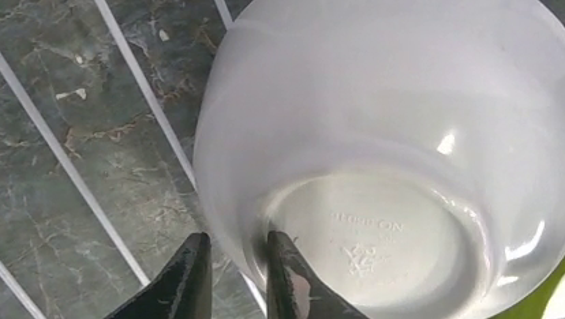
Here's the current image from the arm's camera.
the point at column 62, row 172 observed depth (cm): 18.2
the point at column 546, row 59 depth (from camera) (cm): 14.2
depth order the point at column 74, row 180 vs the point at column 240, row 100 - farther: point at column 74, row 180
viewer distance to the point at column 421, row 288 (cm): 15.2
